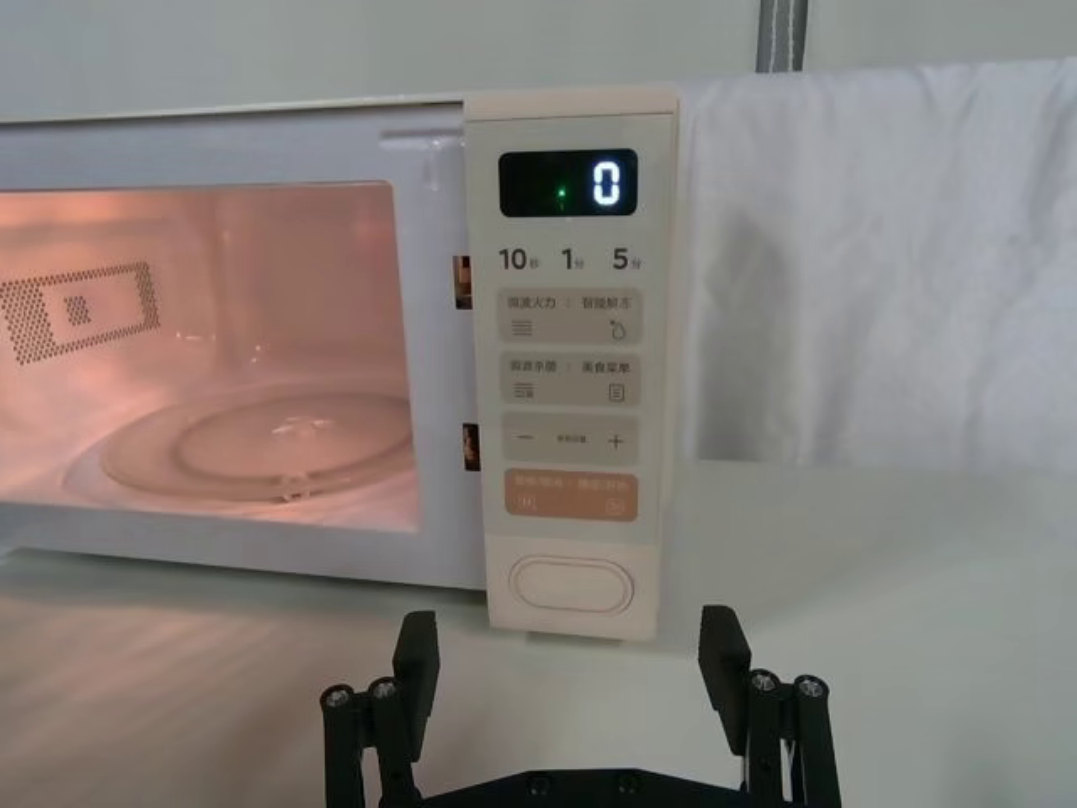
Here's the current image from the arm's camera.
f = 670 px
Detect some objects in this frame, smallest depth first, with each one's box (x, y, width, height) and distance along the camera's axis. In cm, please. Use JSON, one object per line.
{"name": "white microwave oven", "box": [0, 88, 680, 550], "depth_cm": 28.2}
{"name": "glass turntable plate", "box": [101, 385, 310, 117], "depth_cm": 45.3}
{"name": "white cloth", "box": [687, 61, 390, 409], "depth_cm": 56.3}

